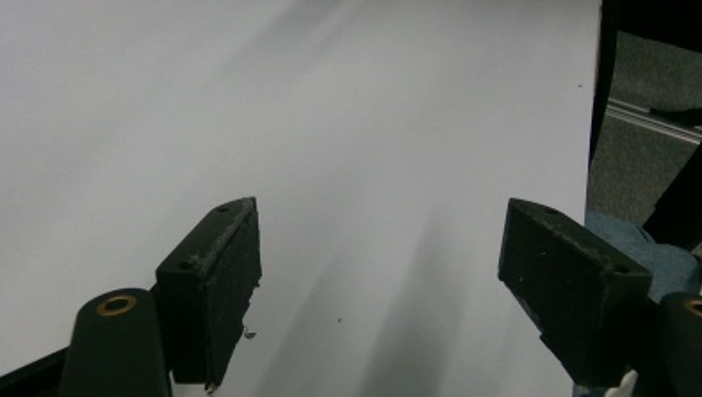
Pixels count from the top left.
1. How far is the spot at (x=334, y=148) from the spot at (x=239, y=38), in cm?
About 9.6 centimetres
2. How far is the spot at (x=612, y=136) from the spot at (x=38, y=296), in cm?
About 134.6 centimetres
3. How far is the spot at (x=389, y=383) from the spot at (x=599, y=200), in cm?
About 107.9 centimetres
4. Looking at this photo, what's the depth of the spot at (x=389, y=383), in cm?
About 12.1 centimetres
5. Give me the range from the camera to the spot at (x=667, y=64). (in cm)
About 135.1 centimetres
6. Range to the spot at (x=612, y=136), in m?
About 1.133 metres
